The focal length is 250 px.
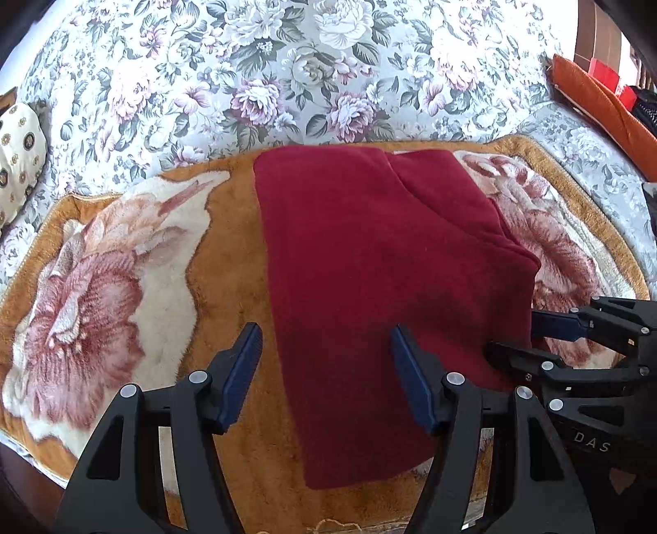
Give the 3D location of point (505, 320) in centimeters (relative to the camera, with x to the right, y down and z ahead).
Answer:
(10.5, 3.0, 11.9)

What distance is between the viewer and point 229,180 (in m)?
0.324

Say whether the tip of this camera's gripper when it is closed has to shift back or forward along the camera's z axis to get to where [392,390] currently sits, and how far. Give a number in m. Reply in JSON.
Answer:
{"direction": "back", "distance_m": 0.022}

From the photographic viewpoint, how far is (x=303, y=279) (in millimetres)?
140

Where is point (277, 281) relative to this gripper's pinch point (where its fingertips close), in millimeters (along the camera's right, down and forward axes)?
(-27, -27, 13)

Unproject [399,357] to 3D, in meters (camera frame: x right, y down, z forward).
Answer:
(0.031, 0.038, 0.099)

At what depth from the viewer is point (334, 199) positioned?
172 millimetres

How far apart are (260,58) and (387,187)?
0.329 m

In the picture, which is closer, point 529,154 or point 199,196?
point 199,196

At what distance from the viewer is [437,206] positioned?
0.543 ft

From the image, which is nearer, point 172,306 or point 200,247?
point 172,306

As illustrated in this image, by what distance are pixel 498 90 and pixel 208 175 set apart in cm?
57.9

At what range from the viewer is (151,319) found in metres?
0.182

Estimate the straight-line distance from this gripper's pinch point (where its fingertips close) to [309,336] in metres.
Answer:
0.009

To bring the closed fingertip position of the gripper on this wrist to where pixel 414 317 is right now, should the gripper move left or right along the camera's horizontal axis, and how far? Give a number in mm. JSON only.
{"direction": "right", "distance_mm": 47}

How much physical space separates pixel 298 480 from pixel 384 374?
0.093 metres

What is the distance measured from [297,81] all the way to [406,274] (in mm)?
358

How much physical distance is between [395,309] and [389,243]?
4.2 centimetres

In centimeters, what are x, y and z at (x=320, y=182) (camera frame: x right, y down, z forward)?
(-0.4, -6.6, 18.5)

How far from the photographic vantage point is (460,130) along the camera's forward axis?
38.4 centimetres

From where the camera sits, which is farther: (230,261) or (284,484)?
(230,261)

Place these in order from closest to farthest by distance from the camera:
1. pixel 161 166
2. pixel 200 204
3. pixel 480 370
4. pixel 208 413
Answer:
pixel 208 413 < pixel 480 370 < pixel 200 204 < pixel 161 166

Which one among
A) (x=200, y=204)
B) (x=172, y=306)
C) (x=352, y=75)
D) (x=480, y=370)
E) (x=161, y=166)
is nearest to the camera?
(x=480, y=370)

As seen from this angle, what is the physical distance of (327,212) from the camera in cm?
16.5

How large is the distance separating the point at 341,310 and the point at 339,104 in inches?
14.13

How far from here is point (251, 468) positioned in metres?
0.121

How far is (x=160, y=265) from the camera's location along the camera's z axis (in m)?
0.222
